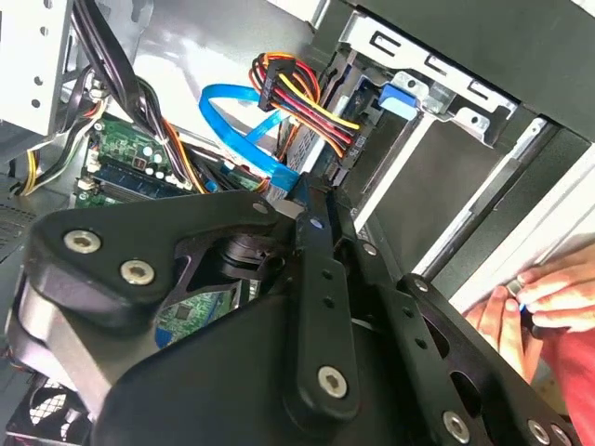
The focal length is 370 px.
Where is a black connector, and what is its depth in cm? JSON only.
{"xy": [277, 65], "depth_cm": 16.5}
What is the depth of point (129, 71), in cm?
19.1
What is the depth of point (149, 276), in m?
0.072
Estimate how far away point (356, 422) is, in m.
0.068
